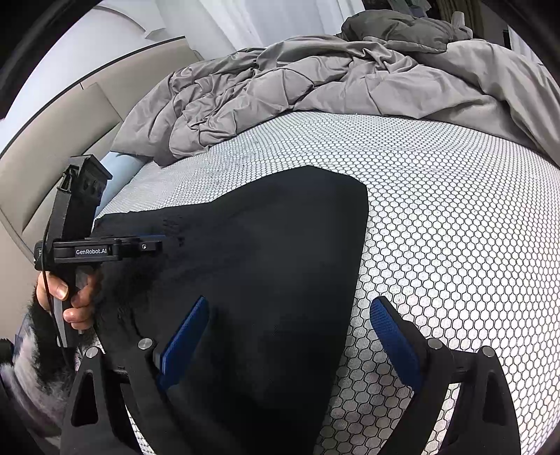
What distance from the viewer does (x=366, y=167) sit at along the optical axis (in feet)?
0.882

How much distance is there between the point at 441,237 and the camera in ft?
0.537

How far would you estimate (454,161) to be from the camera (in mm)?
221

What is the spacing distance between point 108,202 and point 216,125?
615mm

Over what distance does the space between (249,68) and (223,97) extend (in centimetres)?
20.0

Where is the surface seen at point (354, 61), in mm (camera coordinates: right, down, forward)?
(155, -404, 346)

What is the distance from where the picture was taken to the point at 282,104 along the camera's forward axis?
0.464 meters

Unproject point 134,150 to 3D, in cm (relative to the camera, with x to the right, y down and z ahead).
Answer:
(-63.6, -36.4, 67.2)

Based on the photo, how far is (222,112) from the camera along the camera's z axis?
502 mm

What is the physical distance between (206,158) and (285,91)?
262 millimetres

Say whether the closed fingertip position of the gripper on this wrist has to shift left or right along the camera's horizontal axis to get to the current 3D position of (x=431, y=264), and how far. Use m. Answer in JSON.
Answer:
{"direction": "right", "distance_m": 0.124}

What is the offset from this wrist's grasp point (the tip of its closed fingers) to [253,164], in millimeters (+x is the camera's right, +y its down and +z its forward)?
(-64, -178, 264)

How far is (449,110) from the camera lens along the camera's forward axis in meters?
0.257

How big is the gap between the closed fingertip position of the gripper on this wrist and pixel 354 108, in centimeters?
41.5

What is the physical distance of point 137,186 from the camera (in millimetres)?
645

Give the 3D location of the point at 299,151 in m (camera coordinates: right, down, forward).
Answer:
(0.023, -0.153, 0.357)

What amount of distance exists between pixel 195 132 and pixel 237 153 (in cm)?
21.2

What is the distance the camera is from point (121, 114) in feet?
2.921

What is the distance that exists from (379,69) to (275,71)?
264mm

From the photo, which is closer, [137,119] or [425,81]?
[425,81]

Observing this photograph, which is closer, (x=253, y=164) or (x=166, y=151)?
(x=253, y=164)

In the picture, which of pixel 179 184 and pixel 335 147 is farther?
pixel 179 184

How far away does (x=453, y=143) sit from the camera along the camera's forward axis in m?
0.238

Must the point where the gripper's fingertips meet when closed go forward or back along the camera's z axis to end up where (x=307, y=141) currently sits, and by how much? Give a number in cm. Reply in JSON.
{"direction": "forward", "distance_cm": 24.5}

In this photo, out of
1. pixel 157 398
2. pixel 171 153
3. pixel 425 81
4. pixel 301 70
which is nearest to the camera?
pixel 157 398

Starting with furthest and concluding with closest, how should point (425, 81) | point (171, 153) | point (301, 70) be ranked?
1. point (171, 153)
2. point (301, 70)
3. point (425, 81)

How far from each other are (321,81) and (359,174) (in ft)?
1.043
